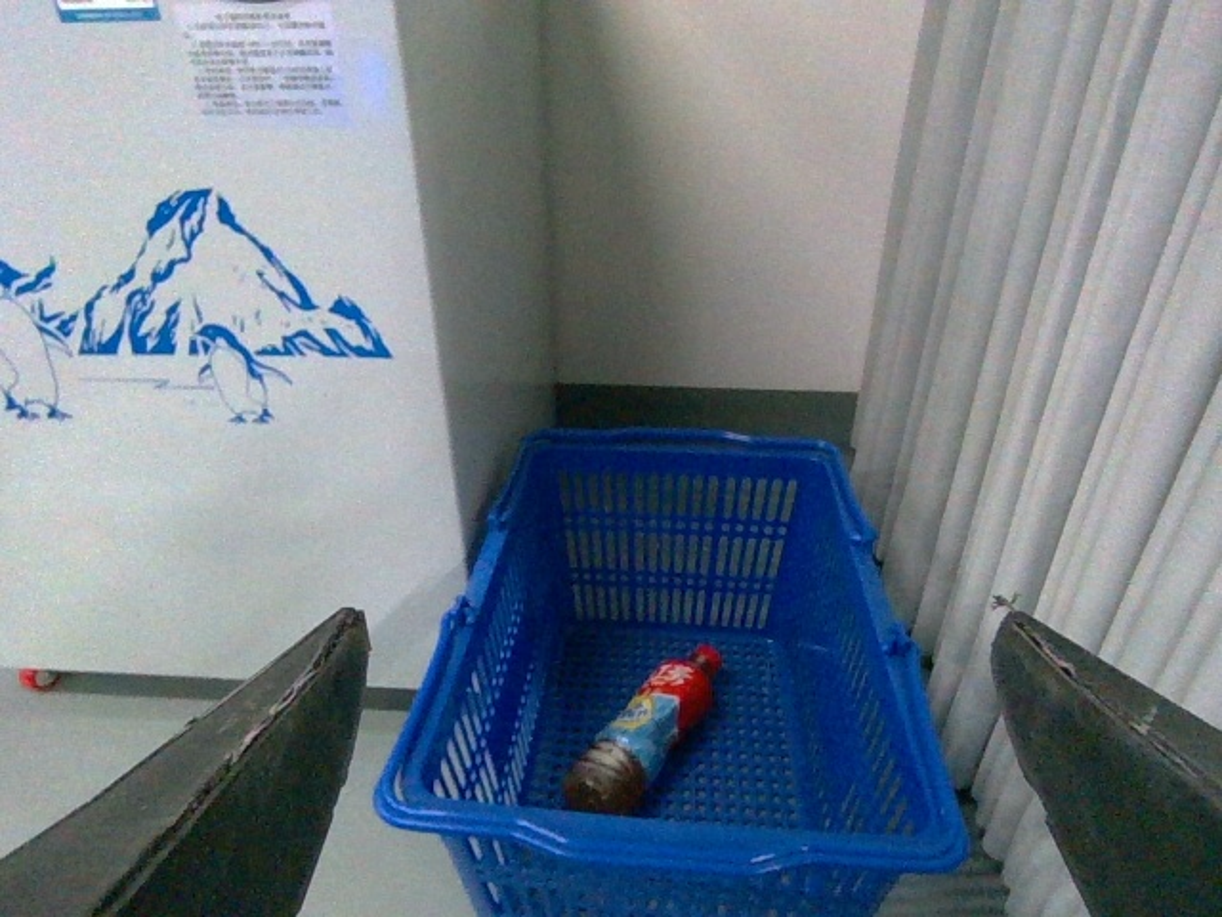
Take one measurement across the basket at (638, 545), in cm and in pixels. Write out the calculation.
Actual size: about 32.4 cm
Edge pixels: (428, 673), (919, 673)
Size in the image = 919 - 428 = 491 px
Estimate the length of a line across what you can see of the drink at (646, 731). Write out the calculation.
Actual size: about 5.4 cm
Edge pixels: (622, 712), (669, 749)
Size in the image = sqrt((669 - 622)^2 + (749 - 712)^2) = 60 px
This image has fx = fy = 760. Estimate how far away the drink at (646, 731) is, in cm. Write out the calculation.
Distance from the camera = focal length * actual size / size in the image = 760 * 5.4 / 60 = 68.4 cm
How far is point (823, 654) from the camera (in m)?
0.678
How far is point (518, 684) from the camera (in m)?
0.686
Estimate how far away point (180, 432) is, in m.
0.582
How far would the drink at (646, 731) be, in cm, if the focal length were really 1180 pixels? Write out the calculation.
Distance from the camera = focal length * actual size / size in the image = 1180 * 5.4 / 60 = 106.2 cm
